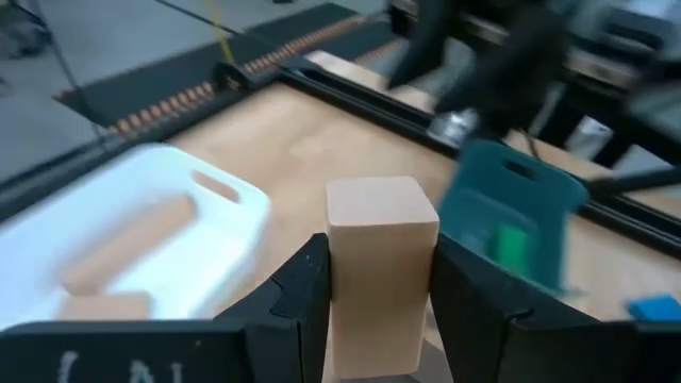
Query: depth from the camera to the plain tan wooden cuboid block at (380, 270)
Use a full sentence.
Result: The plain tan wooden cuboid block at (380, 270) appears at a camera distance of 9.5 centimetres.
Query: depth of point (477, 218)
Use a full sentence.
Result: Point (477, 218) appears at a camera distance of 45.2 centimetres.
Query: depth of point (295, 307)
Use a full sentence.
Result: Point (295, 307) appears at a camera distance of 6.3 centimetres.
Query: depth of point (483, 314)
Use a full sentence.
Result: Point (483, 314) appears at a camera distance of 6.7 centimetres.
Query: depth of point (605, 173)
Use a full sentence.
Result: Point (605, 173) appears at a camera distance of 59.2 centimetres.
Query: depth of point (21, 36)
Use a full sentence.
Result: Point (21, 36) appears at a camera distance of 223.5 centimetres.
